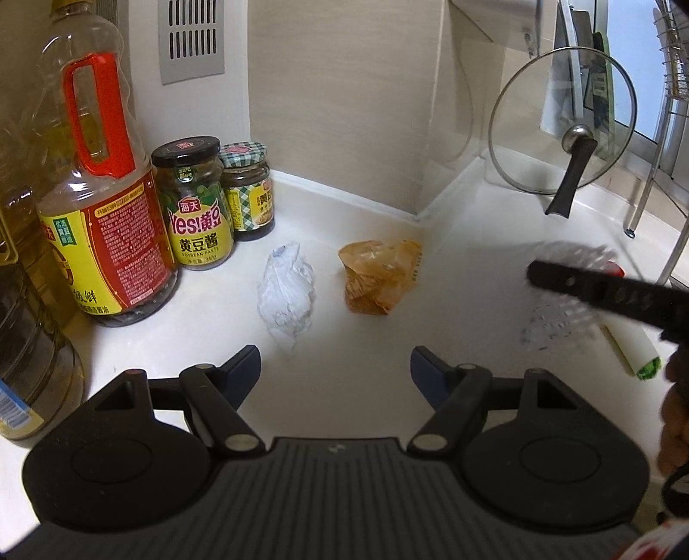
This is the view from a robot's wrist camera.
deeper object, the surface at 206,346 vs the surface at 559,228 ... the surface at 559,228
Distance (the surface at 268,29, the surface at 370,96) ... 14.9 centimeters
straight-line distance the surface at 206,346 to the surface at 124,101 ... 19.9 centimeters
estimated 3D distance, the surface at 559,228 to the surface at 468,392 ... 49.5 centimeters
